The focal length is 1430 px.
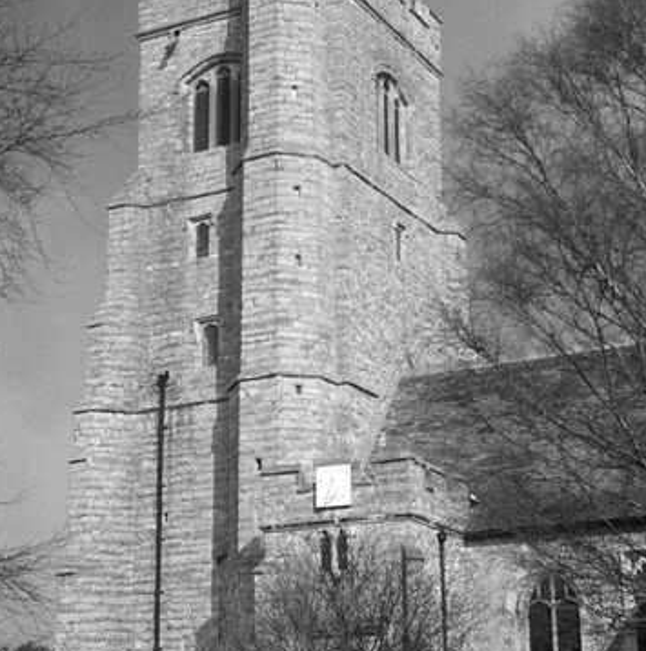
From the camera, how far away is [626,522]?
22.8 m

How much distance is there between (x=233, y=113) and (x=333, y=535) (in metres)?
12.3

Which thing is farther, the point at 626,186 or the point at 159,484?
the point at 159,484

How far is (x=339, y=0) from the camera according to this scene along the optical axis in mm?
34586

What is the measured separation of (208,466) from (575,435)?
57.2ft

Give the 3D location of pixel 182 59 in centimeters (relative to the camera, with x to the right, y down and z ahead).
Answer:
(-355, -675, 3619)

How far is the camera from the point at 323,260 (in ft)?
105

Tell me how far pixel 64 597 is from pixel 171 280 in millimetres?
7695

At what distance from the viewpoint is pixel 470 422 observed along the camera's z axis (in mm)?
30427

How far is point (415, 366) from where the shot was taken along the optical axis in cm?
3481

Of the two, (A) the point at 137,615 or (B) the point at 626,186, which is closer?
(B) the point at 626,186

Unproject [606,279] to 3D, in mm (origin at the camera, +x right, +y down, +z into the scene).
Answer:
(2944, -481, 14843)

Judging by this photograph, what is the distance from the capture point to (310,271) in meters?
31.6

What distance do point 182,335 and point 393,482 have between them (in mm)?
8060

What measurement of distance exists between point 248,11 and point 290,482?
12.3m

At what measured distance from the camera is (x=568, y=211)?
15.2 meters

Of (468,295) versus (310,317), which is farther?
(310,317)

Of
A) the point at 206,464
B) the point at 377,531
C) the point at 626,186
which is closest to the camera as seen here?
the point at 626,186

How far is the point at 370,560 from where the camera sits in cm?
2403

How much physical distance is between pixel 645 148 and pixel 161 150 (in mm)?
21702

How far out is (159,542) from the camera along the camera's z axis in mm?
31864

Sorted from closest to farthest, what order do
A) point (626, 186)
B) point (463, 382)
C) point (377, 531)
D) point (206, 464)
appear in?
point (626, 186), point (463, 382), point (377, 531), point (206, 464)

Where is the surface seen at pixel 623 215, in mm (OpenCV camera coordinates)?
(3194, -1171, 15203)
